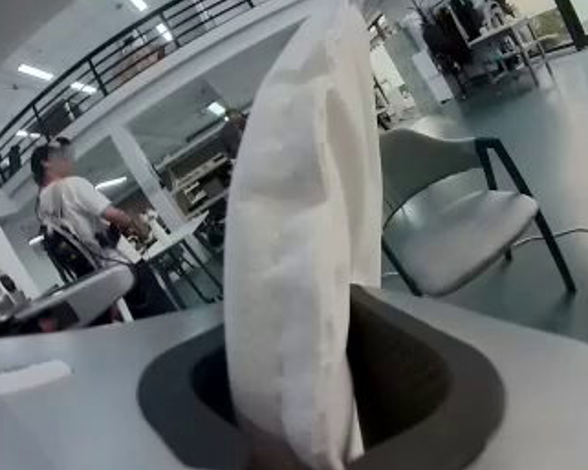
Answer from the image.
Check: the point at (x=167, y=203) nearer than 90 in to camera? no
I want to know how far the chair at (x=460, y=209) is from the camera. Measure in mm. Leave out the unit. 850
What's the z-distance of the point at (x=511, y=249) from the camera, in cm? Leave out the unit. 110.9
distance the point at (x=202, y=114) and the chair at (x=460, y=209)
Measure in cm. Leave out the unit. 522.7
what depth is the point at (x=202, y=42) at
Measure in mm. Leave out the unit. 3118
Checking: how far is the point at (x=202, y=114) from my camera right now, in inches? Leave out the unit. 195.0
